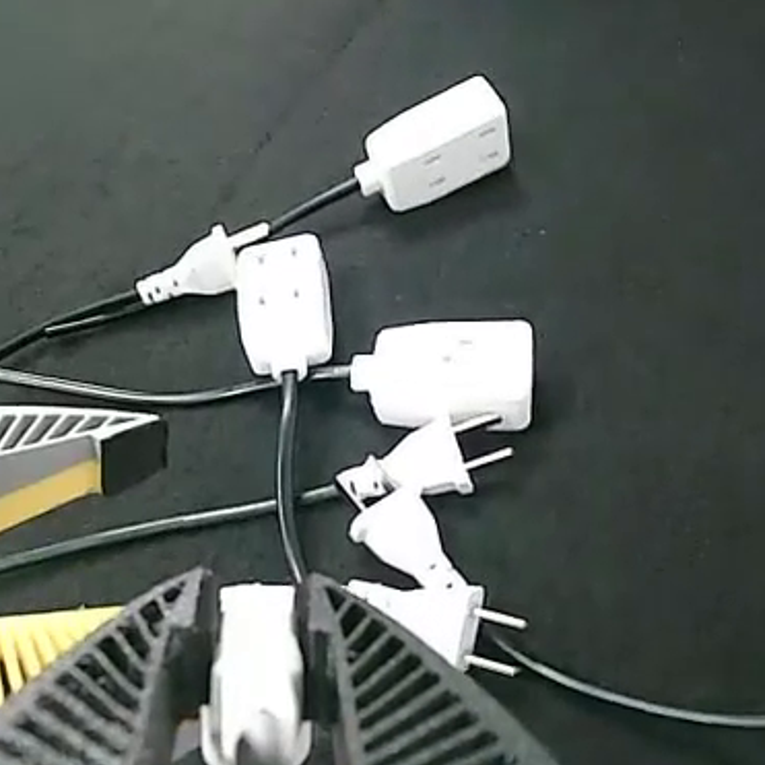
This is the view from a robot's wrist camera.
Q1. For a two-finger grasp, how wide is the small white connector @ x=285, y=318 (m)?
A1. 0.031

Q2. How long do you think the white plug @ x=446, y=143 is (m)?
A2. 0.053

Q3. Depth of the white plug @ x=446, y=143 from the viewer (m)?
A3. 0.316

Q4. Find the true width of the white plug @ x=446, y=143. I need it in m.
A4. 0.032

